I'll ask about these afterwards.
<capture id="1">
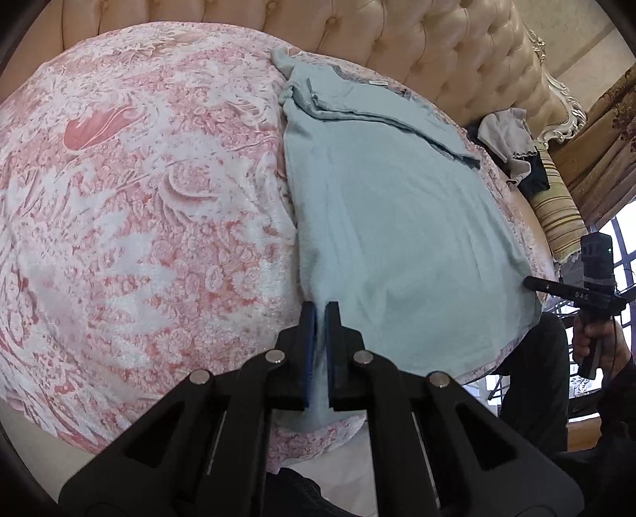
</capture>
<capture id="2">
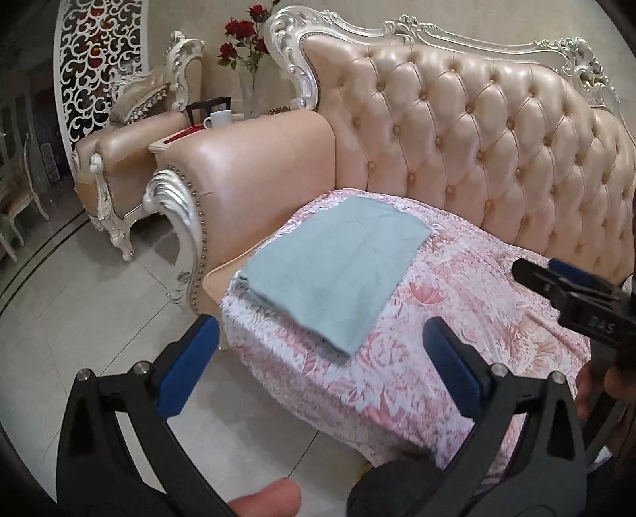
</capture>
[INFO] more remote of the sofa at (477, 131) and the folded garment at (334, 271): sofa
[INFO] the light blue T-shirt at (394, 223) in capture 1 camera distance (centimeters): 20.3
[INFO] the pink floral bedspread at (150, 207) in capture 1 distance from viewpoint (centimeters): 11.8
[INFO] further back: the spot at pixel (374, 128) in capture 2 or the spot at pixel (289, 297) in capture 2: spot at pixel (374, 128) in capture 2
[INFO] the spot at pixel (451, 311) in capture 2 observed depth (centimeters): 34.0
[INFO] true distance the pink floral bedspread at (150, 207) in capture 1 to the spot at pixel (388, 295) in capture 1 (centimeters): 16.6
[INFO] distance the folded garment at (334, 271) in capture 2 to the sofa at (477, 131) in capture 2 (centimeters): 54.3
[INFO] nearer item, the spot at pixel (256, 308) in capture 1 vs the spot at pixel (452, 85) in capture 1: spot at pixel (256, 308) in capture 1
